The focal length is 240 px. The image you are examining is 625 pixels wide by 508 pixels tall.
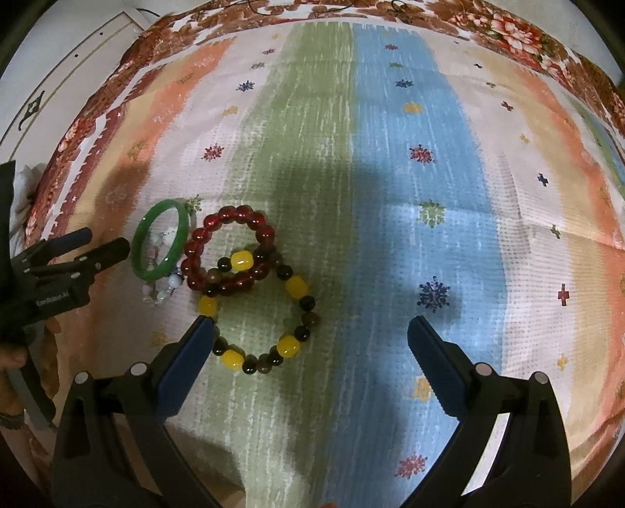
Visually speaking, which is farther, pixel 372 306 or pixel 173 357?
pixel 372 306

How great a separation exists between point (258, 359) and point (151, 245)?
5.40 inches

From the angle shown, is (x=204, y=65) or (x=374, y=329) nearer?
(x=374, y=329)

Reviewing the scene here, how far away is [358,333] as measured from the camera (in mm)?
139

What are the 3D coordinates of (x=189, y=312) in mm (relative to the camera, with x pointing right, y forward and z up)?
(-90, 155, -43)

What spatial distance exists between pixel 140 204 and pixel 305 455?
26.4cm

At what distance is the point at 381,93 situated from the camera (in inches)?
8.13

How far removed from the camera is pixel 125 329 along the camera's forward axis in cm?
15.5

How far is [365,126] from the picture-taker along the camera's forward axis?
0.628 ft

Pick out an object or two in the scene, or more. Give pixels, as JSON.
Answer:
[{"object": "bangle", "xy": [160, 242]}, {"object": "white panel", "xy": [58, 78]}, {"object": "red bracelet", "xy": [231, 250]}, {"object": "pale bracelet", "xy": [164, 289]}, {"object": "yellow-and-dark bracelet", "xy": [257, 312]}]

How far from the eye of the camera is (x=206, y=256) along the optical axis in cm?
16.8

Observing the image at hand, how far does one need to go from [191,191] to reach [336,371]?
187 millimetres

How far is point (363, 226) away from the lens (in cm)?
16.1

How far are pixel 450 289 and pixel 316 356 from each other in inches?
3.81

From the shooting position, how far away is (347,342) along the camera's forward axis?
138 mm

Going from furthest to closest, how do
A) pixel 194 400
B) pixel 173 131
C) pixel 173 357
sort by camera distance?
pixel 173 131, pixel 194 400, pixel 173 357

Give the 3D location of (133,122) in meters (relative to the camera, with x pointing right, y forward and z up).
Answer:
(-0.290, 0.263, 0.211)

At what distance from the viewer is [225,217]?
0.17 m
